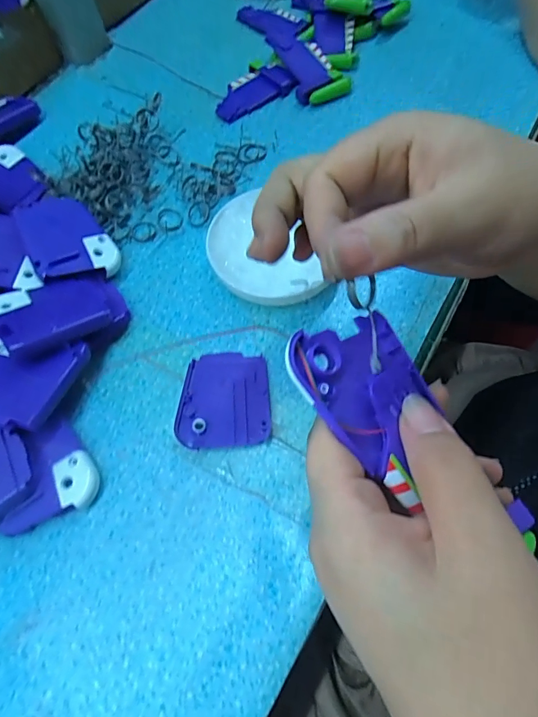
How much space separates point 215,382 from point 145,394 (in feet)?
0.145

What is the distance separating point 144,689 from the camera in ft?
0.626

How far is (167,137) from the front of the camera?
346 millimetres

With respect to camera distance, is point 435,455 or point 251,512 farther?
point 251,512

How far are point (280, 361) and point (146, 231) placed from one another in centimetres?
14.4

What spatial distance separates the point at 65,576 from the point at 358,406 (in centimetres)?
17.4

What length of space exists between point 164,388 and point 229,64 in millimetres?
335

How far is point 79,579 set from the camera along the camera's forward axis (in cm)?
21.0

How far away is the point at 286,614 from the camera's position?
7.93 inches

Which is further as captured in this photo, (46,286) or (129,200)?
(129,200)

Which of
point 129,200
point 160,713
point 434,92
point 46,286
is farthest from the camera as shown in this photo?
point 434,92

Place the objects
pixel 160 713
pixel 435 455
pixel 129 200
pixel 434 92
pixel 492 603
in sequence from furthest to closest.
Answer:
pixel 434 92 → pixel 129 200 → pixel 160 713 → pixel 435 455 → pixel 492 603

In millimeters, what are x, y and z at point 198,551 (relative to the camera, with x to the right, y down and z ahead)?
(-37, 100, 214)

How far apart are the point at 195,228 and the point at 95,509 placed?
0.658 ft

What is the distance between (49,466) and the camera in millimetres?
222

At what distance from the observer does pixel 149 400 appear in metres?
0.250

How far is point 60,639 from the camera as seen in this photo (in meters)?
0.200

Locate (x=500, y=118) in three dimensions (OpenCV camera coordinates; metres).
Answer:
(0.194, -0.201, 0.346)

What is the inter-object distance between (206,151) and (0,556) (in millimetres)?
315

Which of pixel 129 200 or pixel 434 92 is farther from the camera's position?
pixel 434 92

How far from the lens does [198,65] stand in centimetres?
39.4

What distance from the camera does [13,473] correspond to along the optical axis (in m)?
0.213

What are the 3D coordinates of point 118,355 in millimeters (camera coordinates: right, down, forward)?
(-95, -2, 262)
